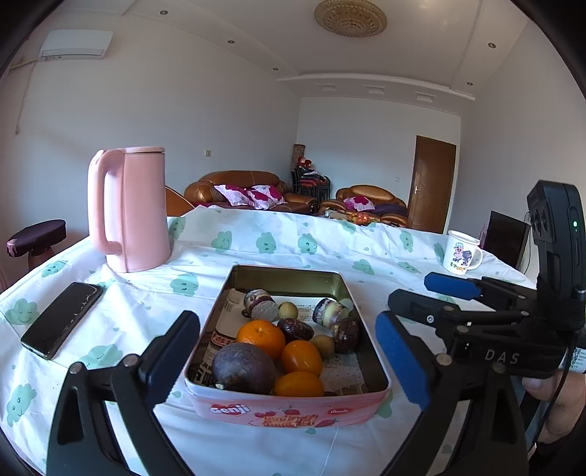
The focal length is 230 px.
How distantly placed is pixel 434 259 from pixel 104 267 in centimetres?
78.7

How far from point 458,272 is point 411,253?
0.476ft

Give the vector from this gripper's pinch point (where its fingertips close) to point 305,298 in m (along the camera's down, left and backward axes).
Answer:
(0.034, -0.027, -0.184)

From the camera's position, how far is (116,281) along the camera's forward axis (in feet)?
0.908

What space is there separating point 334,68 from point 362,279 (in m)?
4.093

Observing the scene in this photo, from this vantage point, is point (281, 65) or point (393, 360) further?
point (281, 65)

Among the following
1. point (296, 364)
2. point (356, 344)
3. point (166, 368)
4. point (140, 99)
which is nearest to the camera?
point (166, 368)

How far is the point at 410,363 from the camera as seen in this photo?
7.0 cm

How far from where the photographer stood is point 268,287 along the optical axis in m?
0.319

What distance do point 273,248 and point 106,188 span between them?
0.359 meters

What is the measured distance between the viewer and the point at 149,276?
31.9 centimetres

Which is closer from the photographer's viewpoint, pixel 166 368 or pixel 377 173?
pixel 166 368

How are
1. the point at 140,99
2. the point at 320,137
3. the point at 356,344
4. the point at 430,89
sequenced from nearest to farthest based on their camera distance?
the point at 356,344, the point at 140,99, the point at 430,89, the point at 320,137

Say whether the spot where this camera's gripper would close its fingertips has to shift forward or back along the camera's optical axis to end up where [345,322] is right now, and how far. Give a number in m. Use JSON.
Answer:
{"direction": "forward", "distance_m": 0.084}

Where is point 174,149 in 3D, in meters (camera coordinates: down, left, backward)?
(-1.213, 1.354, -2.259)

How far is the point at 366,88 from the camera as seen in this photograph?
10.628ft

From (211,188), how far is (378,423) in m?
2.759

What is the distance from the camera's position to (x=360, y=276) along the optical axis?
404 mm

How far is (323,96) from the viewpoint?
404.8cm

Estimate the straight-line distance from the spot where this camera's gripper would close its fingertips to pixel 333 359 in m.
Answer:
0.121

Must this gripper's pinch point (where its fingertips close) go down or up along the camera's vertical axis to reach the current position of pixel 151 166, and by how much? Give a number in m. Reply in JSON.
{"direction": "up", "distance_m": 0.178}

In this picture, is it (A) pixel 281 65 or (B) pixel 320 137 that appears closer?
(A) pixel 281 65

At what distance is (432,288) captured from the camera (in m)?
0.183

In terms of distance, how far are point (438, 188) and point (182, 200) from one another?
4.404m

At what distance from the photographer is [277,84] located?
137.86 inches

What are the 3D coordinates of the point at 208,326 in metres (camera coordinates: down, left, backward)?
(0.070, 0.071, -0.189)

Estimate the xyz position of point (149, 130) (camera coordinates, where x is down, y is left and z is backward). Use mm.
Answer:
(-1334, 1512, -1876)
